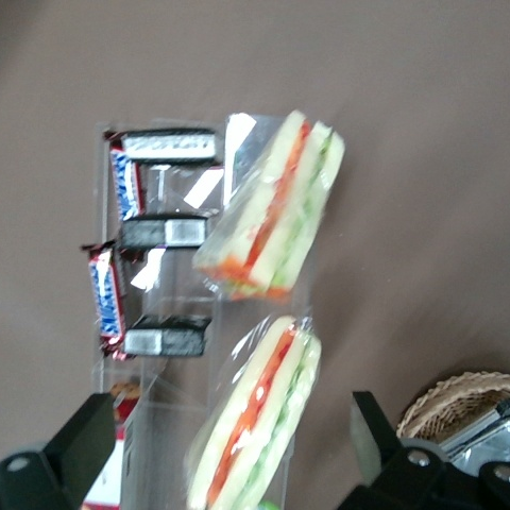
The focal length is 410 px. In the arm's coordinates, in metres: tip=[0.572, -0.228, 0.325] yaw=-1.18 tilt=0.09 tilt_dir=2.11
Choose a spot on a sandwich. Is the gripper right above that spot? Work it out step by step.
Sandwich: at (237, 452)
Where the gripper would land: (280, 260)
Offset right in the picture ≈ -0.019 m
Offset up in the picture ≈ -0.095 m
Picture right, in the arm's axes = (cos(yaw), sin(yaw)) = (cos(-1.18), sin(-1.18)) = (0.381, -0.925)
Picture up, in the arm's axes = (-sin(yaw), cos(yaw)) = (0.925, 0.381)
Move = offset right × picture right + offset up × picture up = -0.019 × (0.381, -0.925) + (-0.095) × (0.925, 0.381) = (-0.095, -0.019) m
New position = tip + move = (0.572, -0.228) + (-0.095, -0.019) = (0.477, -0.247) m
Length of the move = √((-0.095)² + (-0.019)²) = 0.097 m
Lined up (within 0.02 m)? 0.097 ≥ 0.02, so no
